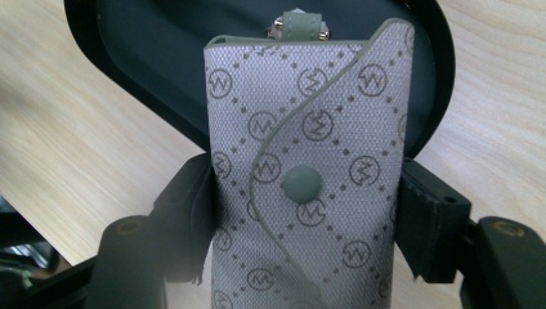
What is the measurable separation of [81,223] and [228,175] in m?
0.256

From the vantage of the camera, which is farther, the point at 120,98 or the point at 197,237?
the point at 120,98

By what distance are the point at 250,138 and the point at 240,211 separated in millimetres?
21

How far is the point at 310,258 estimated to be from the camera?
77mm

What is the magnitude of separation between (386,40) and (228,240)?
0.066 metres

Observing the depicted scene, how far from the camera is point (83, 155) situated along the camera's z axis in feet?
0.846

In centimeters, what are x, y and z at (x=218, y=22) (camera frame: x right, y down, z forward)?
(-4.1, -10.0, 21.2)

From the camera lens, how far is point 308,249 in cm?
7.6

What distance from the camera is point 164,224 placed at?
64 mm

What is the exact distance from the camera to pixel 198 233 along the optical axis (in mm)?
71

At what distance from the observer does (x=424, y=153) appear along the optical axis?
6.94 inches

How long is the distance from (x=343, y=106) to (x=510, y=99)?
0.155 metres

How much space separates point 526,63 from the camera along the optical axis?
0.524ft

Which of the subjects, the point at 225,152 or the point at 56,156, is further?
the point at 56,156

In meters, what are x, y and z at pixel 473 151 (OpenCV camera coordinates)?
(0.122, -0.002, 0.169)

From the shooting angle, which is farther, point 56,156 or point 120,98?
point 56,156

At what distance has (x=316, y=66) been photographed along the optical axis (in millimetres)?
68

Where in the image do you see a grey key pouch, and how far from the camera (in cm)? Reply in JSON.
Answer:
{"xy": [309, 116], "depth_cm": 7.0}
